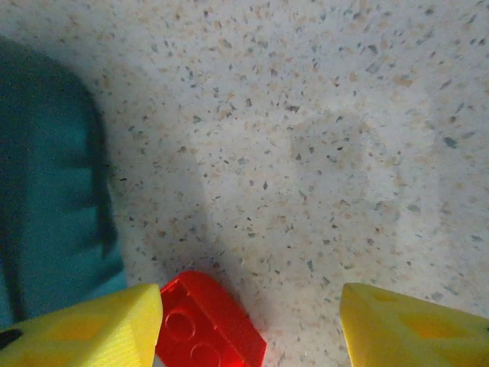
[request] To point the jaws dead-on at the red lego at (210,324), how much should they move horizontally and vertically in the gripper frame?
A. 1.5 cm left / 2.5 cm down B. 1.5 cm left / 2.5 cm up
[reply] A
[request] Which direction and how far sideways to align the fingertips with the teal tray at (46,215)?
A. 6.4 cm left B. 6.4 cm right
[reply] A
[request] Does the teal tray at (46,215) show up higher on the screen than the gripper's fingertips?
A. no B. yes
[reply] B
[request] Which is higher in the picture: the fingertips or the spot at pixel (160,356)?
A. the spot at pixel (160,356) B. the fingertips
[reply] B
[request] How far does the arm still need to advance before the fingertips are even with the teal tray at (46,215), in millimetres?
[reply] 11 mm
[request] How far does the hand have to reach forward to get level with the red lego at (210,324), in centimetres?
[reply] 1.0 cm
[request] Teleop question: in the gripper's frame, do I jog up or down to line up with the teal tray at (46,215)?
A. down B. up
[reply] B
